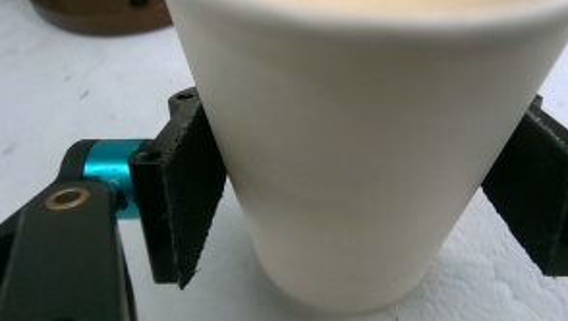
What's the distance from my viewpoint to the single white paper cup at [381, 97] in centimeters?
4.6 cm

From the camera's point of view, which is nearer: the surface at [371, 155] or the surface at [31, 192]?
the surface at [371, 155]

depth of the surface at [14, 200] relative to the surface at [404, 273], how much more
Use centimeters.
5.4 cm

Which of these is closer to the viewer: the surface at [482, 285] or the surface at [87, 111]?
the surface at [482, 285]

